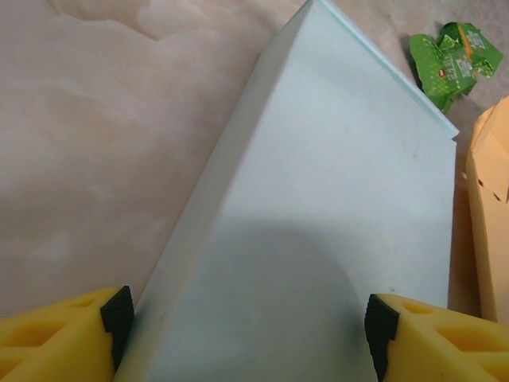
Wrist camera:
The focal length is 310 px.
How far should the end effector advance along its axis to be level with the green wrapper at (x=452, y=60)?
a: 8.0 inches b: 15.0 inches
a
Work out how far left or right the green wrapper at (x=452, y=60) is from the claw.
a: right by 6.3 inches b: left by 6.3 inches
a
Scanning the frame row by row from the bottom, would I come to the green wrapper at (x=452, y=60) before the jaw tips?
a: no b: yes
a
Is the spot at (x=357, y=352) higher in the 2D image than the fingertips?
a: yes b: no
b
